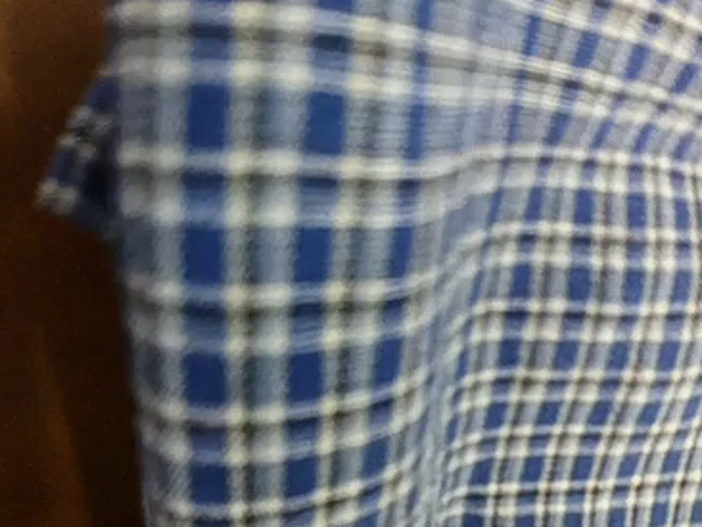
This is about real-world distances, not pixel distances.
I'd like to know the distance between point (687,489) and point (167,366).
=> 9.9 cm.
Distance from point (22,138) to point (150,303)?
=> 2.9 cm.
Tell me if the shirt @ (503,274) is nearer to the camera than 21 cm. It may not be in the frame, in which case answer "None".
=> Yes.
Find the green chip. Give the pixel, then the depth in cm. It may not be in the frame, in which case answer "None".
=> None
